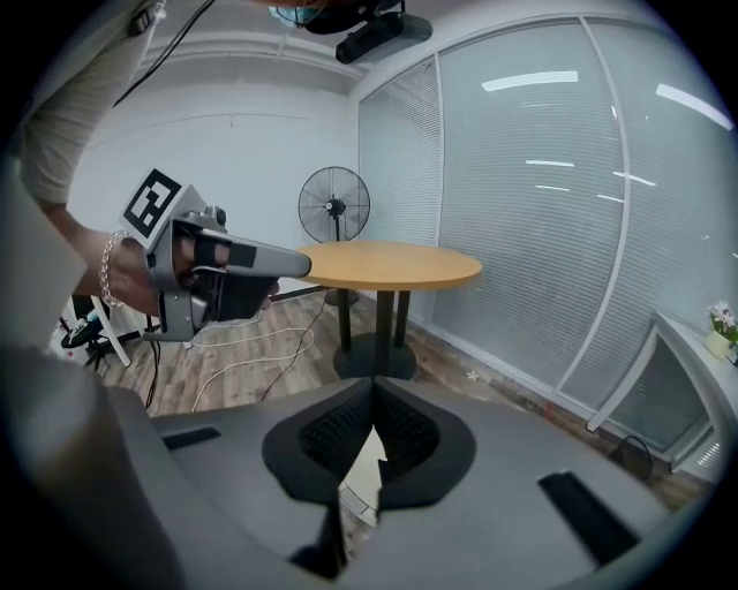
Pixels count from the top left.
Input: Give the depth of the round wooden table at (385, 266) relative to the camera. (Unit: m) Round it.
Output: Approximately 0.57 metres
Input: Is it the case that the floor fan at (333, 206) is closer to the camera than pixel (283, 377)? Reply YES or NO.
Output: NO
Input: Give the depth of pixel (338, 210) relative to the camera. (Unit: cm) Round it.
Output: Approximately 158 centimetres
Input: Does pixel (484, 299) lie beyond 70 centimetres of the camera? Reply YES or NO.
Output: YES
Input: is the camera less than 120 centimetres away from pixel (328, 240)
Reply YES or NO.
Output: NO
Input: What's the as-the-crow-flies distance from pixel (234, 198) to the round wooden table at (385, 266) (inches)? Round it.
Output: Approximately 68 inches
